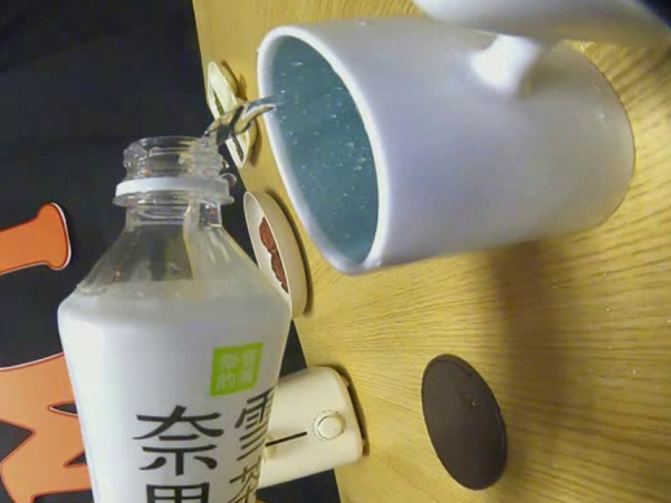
Input: Of the spot at pixel (130,31) and the dark round coaster located at (463,421), which sits deeper in the scene?
Output: spot at pixel (130,31)
Input: In this picture, how far from the camera is the spot at pixel (223,249)? Measure in meters. Just the number.
Output: 0.095
Input: Camera-wise, the spot at pixel (519,323) or the spot at pixel (26,385), which is closer?
Output: spot at pixel (519,323)
